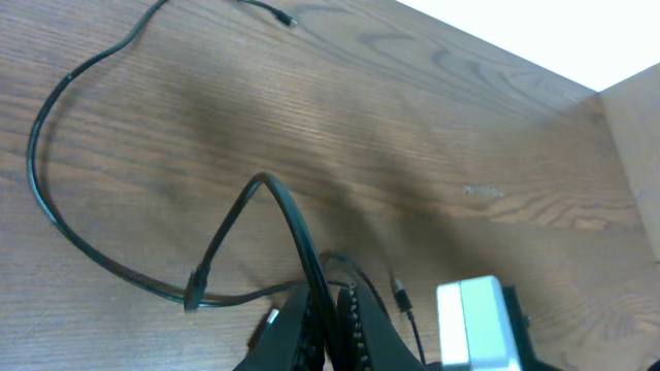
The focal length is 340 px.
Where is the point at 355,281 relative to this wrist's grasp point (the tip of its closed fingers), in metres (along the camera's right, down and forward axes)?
(0.024, 0.065, 0.250)

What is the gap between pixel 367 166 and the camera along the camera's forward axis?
1.309 ft

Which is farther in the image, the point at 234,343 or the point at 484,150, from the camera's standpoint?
the point at 484,150

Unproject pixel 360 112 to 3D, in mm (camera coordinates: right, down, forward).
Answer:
(35, -91, 419)

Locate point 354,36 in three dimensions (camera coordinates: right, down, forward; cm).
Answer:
(3.0, -20.4, 45.6)

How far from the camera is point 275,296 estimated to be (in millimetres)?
303

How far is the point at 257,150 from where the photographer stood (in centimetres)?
33.7

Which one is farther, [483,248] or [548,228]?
[548,228]

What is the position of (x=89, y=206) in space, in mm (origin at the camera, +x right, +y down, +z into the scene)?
(-188, 16, 256)

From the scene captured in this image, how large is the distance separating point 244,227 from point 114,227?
102mm

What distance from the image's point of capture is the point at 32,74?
0.264m

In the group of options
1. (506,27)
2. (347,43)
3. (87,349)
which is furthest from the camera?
(506,27)

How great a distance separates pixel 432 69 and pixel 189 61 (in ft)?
1.165

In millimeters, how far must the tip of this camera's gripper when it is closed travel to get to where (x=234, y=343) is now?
220

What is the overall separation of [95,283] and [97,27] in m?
0.225

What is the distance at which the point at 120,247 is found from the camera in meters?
0.258

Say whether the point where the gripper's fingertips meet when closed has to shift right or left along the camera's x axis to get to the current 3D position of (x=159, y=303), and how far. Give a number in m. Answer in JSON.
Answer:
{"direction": "left", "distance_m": 0.134}

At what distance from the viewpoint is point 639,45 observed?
682 millimetres

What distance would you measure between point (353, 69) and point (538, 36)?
17.26 inches

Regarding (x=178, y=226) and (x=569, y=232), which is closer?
(x=178, y=226)

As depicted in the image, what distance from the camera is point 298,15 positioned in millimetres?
418

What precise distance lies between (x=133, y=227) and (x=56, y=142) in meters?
0.087

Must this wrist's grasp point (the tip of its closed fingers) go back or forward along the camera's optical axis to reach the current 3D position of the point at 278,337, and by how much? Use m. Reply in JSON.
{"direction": "back", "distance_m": 0.029}

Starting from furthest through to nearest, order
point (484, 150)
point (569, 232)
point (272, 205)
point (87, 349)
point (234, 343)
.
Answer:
point (569, 232) > point (484, 150) > point (272, 205) > point (234, 343) > point (87, 349)

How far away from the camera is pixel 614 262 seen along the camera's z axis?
60.8cm

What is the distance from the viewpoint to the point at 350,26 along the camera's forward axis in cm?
45.8

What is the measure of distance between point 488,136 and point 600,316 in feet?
1.128
